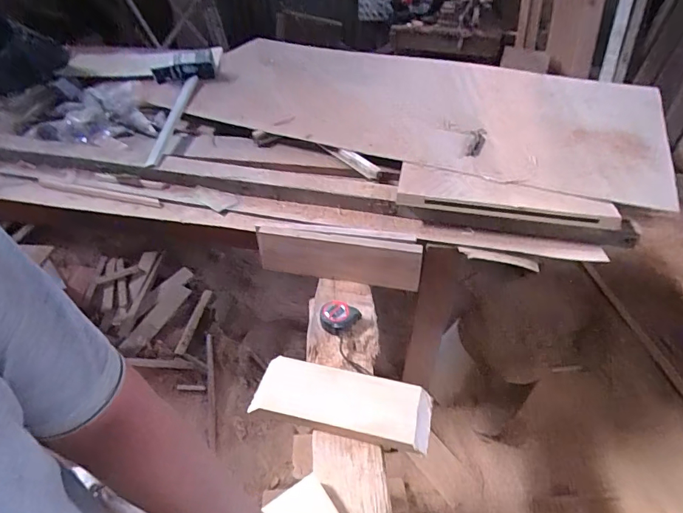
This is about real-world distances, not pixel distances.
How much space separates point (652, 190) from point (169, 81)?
1.527m

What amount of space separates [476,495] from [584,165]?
3.301ft

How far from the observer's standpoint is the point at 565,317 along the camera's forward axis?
1.807 metres

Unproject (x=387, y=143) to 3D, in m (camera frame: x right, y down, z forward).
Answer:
(0.131, -0.319, 1.227)

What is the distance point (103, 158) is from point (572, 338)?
1.788 meters

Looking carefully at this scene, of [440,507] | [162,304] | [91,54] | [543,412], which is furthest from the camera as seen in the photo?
[162,304]

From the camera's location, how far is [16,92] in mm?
1540

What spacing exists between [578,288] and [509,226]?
3.668ft

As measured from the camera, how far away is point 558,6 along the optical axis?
92.10 inches

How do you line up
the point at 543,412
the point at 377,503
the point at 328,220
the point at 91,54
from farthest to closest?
1. the point at 91,54
2. the point at 543,412
3. the point at 328,220
4. the point at 377,503

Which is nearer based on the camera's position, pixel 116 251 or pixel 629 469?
pixel 629 469

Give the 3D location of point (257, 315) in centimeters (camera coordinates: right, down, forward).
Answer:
(-36.4, 25.8, 190.0)

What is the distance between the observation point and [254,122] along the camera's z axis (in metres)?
1.333

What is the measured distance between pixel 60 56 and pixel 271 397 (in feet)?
5.453

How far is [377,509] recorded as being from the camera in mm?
647

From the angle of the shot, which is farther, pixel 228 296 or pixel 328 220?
pixel 228 296

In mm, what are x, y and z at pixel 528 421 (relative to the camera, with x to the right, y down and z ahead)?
(634, 558, 1474)

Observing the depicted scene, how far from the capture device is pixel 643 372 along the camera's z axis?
165.5 cm

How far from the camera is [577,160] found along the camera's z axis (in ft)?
3.713

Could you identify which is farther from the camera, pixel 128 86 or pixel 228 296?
pixel 228 296

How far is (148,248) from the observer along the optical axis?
216.6cm

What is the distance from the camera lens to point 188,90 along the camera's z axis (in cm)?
153.4

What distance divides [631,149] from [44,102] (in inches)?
72.49
